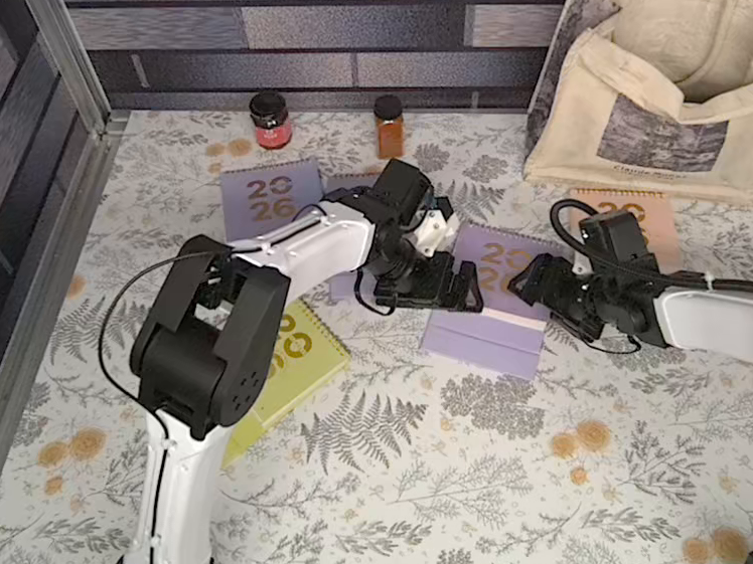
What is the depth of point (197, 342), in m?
0.56
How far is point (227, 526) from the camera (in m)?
0.82
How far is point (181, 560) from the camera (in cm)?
63.3
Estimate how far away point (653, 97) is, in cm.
95.8
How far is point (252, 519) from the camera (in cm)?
83.2
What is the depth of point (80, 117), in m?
1.25
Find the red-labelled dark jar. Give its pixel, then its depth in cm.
(271, 121), 113.0 cm
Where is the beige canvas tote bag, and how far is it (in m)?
(686, 76), 1.122 m
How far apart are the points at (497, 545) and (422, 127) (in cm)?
64.6
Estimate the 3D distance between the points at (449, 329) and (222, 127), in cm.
52.8
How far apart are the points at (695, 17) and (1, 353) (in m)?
1.09
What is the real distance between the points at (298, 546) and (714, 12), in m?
0.88
